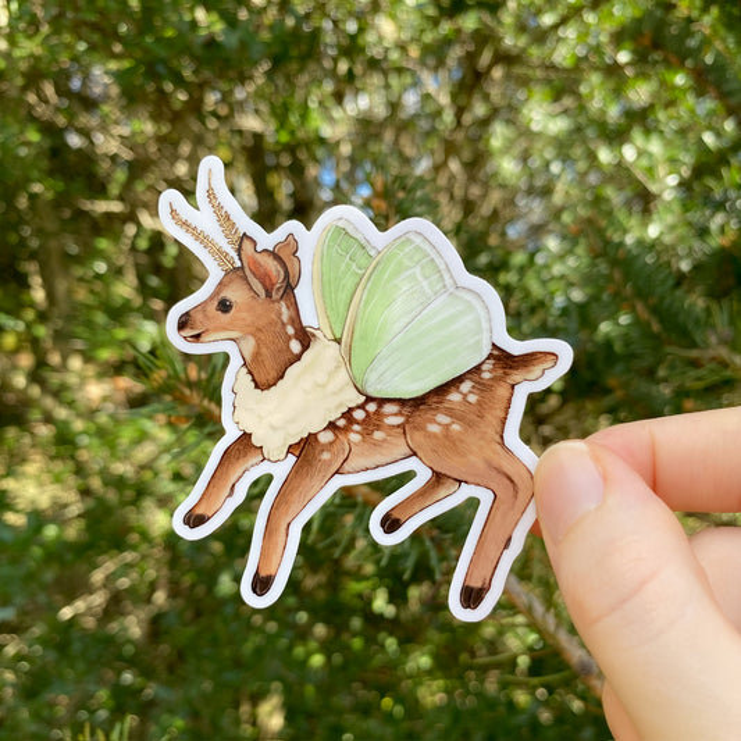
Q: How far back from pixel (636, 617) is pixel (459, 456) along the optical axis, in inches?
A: Roughly 1.0 inches
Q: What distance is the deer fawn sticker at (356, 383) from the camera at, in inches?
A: Roughly 6.7 inches
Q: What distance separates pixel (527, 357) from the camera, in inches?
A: Roughly 6.8 inches
